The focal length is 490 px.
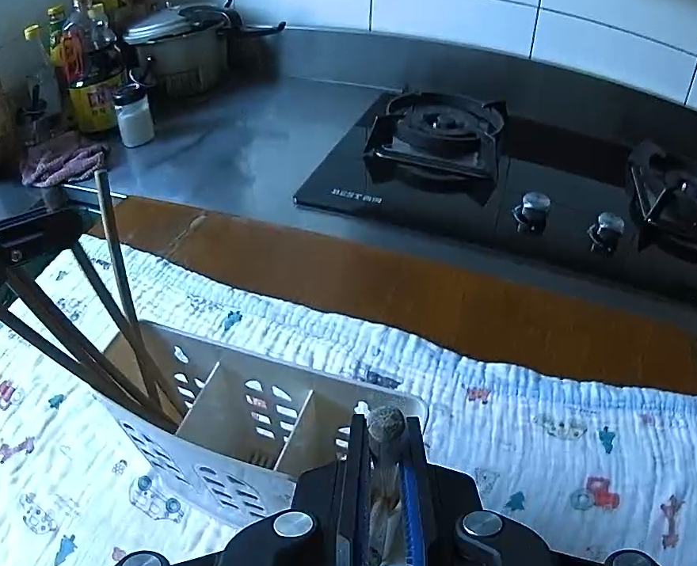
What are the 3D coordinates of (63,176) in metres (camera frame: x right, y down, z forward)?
(-0.495, -0.189, 0.731)

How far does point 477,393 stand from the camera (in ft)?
1.37

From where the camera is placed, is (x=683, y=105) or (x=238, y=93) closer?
(x=683, y=105)

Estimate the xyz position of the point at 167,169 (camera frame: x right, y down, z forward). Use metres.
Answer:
(-0.296, -0.187, 0.746)

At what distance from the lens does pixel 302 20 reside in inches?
37.77

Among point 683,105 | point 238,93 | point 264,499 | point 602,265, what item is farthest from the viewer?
point 238,93

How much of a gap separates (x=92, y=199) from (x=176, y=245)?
271 millimetres

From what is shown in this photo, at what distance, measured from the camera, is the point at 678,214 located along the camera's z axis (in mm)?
620

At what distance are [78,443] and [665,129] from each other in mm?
1059

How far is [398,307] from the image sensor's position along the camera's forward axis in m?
0.50

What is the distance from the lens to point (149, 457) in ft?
1.02

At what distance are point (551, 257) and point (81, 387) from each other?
22.24 inches

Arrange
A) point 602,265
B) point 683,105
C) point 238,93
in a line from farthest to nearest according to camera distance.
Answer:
1. point 238,93
2. point 683,105
3. point 602,265

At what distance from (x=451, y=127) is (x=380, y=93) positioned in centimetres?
27.2

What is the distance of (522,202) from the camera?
0.62m

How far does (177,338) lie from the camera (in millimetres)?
290

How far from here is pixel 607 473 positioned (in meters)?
0.35

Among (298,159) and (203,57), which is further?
(203,57)

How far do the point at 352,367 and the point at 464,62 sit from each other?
711mm

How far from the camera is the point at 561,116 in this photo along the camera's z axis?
0.87 metres

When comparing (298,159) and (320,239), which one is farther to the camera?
(298,159)

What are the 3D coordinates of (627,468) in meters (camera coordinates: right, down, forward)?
(0.243, 0.160, 0.353)

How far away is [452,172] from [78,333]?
1.929 feet
